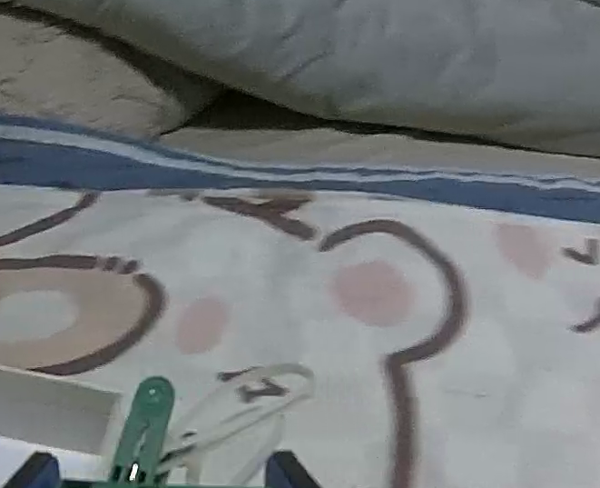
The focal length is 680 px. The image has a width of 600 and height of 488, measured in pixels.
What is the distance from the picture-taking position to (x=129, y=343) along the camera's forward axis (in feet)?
1.258

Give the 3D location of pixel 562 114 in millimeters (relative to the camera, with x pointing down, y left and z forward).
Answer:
(-115, -236, 565)

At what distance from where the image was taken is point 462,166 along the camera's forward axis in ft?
1.847

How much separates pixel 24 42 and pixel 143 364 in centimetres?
33.9

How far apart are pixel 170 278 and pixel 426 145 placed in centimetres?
28.5

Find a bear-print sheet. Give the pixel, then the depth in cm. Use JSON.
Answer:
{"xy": [471, 324], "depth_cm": 37.9}

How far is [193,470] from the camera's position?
0.317 m

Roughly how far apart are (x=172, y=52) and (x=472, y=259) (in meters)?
0.331

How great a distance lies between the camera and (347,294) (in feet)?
1.318

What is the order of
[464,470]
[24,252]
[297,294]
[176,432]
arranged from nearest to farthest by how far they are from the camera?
[464,470]
[176,432]
[297,294]
[24,252]

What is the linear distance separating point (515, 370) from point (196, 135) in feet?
1.302

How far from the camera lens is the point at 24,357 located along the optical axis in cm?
37.8

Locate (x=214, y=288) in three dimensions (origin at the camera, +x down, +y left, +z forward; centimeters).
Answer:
(2.7, 5.3, 41.5)

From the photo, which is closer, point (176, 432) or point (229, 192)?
point (176, 432)

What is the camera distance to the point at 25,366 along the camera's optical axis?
374mm

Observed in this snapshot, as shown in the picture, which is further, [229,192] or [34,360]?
[229,192]

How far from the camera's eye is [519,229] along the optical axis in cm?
42.3

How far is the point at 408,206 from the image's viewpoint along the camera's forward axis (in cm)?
43.9
